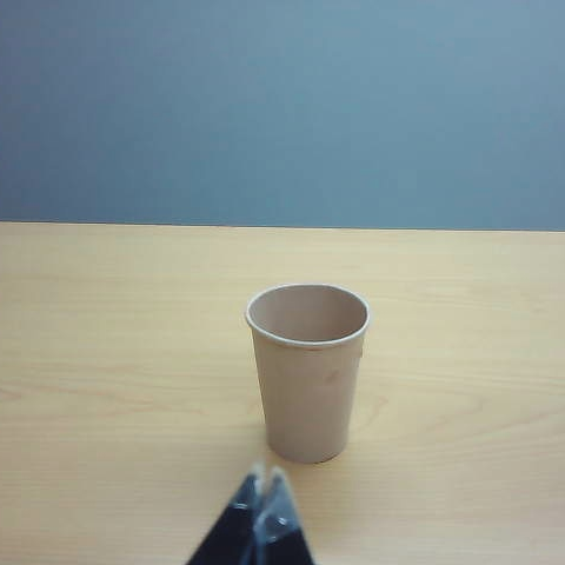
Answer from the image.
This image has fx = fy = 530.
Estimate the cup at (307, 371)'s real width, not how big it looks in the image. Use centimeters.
6.0 centimeters.
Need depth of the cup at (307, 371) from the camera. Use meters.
0.287 meters.
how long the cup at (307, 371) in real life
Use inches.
4.3 inches.
